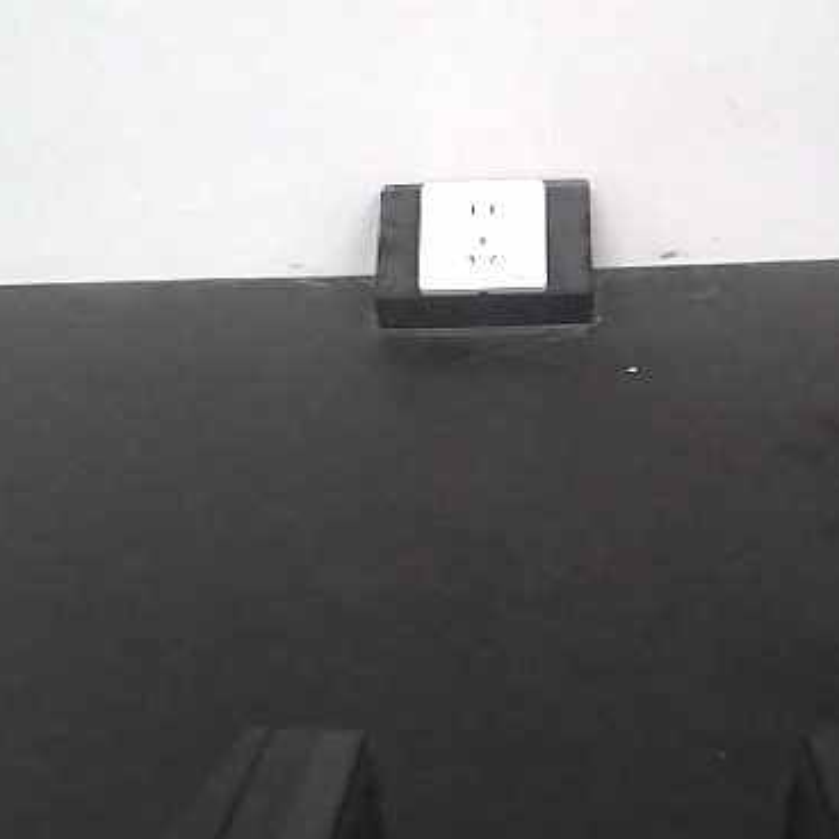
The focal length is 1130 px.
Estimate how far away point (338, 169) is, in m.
0.780
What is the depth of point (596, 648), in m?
0.502
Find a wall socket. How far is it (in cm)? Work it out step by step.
Pixel: (479, 229)
Opposite edges: (420, 237), (546, 237)
Apparent span = 546 - 420 = 126 px
Real span ≈ 8.4 cm
Distance from the camera = focal length × real span / apparent span = 1130 × 8.4 / 126 = 75.3 cm
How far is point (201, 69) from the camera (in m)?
0.741
